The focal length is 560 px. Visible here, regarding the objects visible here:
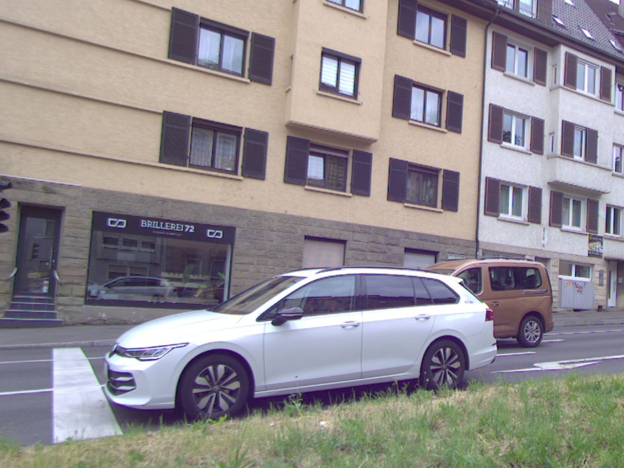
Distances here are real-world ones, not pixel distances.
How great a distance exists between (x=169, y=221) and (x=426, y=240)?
30.2ft

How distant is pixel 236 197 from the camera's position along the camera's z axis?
18083mm

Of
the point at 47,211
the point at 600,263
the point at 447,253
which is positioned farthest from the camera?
the point at 600,263

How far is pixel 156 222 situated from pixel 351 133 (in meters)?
7.07

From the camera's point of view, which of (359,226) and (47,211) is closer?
(47,211)

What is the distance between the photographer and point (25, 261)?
16.3 meters

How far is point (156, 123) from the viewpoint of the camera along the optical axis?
681 inches

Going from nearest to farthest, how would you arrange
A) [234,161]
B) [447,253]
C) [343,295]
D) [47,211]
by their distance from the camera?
[343,295] → [47,211] → [234,161] → [447,253]

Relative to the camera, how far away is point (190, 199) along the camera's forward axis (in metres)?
17.5

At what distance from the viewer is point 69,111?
53.9 ft

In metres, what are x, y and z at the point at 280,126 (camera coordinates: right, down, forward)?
(-0.98, -3.38, 18.87)

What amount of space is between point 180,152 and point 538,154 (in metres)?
15.0

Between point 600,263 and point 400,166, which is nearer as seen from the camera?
point 400,166

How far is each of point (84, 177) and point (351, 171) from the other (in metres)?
8.32

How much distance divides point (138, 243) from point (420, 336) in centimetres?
1689

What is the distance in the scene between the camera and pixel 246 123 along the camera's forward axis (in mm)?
18418

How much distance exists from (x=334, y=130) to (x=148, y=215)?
6.61 meters

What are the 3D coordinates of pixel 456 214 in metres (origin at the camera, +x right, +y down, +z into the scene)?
(5.69, -0.74, 21.50)

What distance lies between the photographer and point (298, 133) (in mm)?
19014

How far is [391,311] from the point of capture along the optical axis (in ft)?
20.3

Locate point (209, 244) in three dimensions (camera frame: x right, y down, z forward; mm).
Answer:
(-3204, 344, 18431)

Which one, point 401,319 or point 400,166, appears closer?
point 401,319

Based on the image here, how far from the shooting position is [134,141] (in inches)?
671
